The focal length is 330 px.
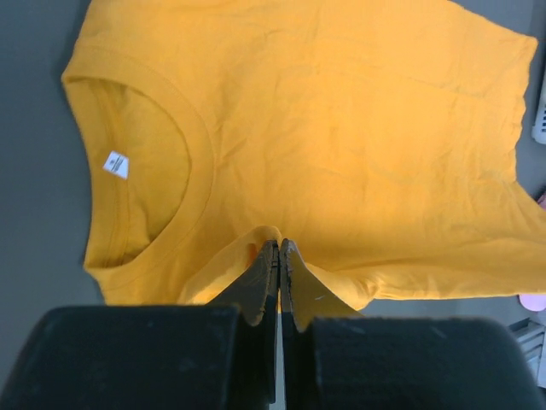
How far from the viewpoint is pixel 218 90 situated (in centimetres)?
27.7

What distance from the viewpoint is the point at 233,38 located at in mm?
280

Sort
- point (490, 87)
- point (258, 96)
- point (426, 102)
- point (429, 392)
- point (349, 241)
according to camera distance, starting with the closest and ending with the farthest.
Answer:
point (429, 392), point (258, 96), point (349, 241), point (426, 102), point (490, 87)

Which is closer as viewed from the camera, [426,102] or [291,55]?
[291,55]

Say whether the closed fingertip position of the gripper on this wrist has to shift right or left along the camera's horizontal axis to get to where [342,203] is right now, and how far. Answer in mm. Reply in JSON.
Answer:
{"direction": "right", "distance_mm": 72}

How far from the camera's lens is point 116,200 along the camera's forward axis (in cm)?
24.8

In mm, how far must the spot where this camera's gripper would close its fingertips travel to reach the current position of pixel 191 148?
154

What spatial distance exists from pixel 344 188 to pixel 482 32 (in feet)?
1.076

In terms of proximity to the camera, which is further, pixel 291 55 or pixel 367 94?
pixel 367 94

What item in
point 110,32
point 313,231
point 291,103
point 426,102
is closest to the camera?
point 110,32

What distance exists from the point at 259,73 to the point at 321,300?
256 mm

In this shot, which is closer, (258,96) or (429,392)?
(429,392)

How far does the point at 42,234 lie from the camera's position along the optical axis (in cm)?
23.5

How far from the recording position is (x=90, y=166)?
0.241 m

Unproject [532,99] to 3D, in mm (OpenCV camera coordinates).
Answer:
(446, -185, 575)

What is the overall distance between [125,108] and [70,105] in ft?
0.116

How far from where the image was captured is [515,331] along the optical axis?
27.02 inches

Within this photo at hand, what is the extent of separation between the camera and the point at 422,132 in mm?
433

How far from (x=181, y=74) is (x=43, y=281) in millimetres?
185

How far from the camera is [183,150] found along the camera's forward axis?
0.879 feet

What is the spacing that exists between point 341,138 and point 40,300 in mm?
305

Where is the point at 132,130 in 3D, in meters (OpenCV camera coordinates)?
(-0.108, -0.056, 0.248)

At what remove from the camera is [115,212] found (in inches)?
9.81

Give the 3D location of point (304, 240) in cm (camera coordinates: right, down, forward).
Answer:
(2.9, 3.7, 35.2)

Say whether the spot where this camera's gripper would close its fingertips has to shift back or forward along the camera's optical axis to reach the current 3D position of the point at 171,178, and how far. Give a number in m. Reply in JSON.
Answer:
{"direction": "forward", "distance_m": 0.111}

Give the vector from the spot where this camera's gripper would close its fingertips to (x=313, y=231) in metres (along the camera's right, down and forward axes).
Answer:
(0.038, 0.009, 0.209)

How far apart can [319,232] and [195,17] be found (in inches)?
9.17
